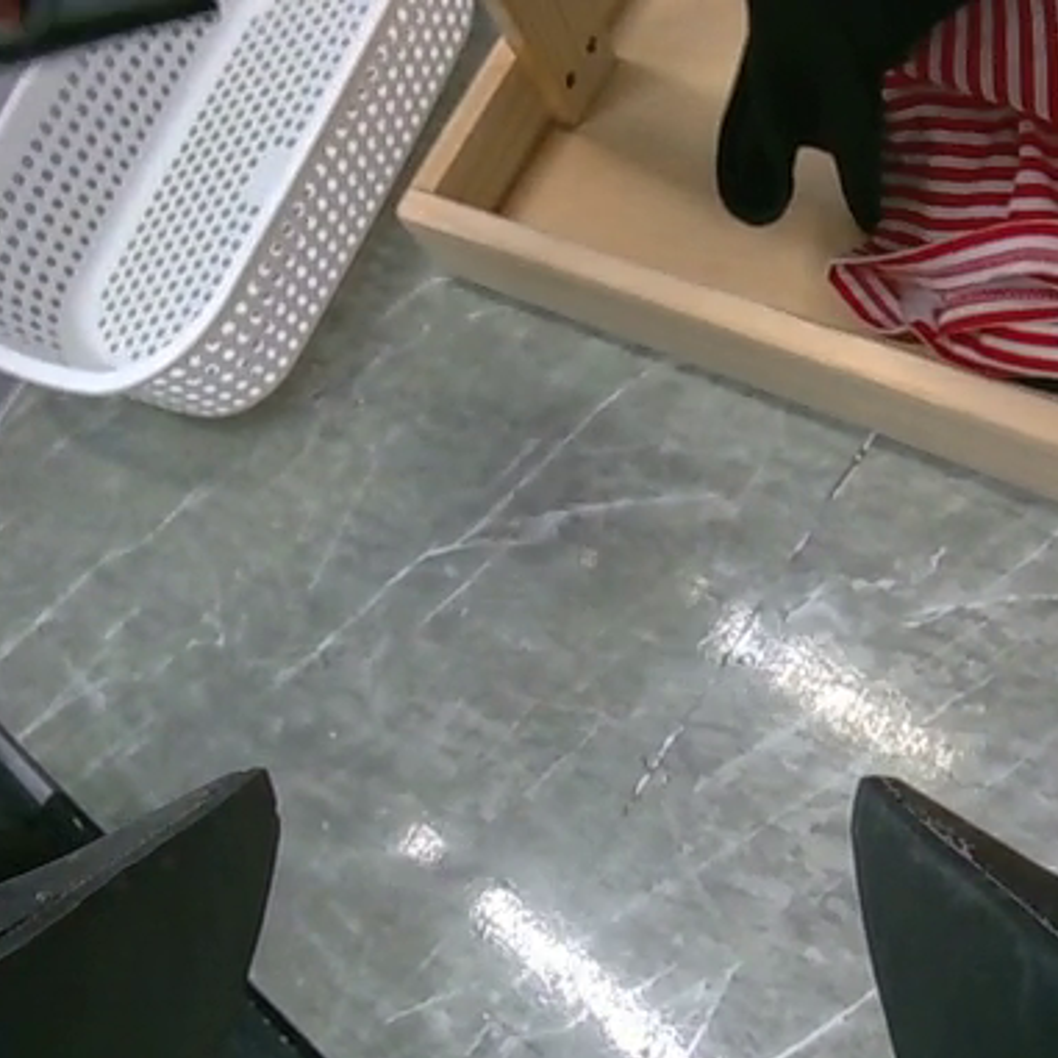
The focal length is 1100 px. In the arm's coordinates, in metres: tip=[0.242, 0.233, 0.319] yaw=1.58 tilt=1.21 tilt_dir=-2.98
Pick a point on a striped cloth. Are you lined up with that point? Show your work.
Striped cloth: at (1023, 98)
Spot straight below the gripper: (890, 932)
Error right in the picture ≈ 0.085 m
Error up in the picture ≈ 0.289 m
Picture right, in the arm's axes = (cos(yaw), sin(yaw)) = (cos(1.58), sin(1.58)) = (-0.009, 1.000)
Picture up, in the arm's axes = (-sin(yaw), cos(yaw)) = (-1.000, -0.009)
Move = error right · picture right + error up · picture up = 0.085 · (-0.009, 1.000) + 0.289 · (-1.000, -0.009) = (-0.290, 0.082) m
New position = tip + move = (0.242, 0.233) + (-0.290, 0.082) = (-0.048, 0.315) m
Length of the move = √((-0.290)² + 0.082²) = 0.301 m
Lined up (within 0.02 m)? 0.301 ≥ 0.02, so no
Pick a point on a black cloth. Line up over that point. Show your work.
Black cloth: at (817, 56)
Spot straight below the gripper: (890, 932)
Error right in the picture ≈ 0.021 m (measured parallel to the ground, though from here the point appears left of the landing spot)
Error up in the picture ≈ 0.270 m
Picture right, in the arm's axes = (cos(yaw), sin(yaw)) = (cos(1.58), sin(1.58)) = (-0.009, 1.000)
Picture up, in the arm's axes = (-sin(yaw), cos(yaw)) = (-1.000, -0.009)
Move = error right · picture right + error up · picture up = 0.021 · (-0.009, 1.000) + 0.270 · (-1.000, -0.009) = (-0.270, 0.019) m
New position = tip + move = (0.242, 0.233) + (-0.270, 0.019) = (-0.028, 0.252) m
Length of the move = √((-0.270)² + 0.019²) = 0.271 m
Lined up already (within 0.02 m)? 0.271 ≥ 0.02, so no
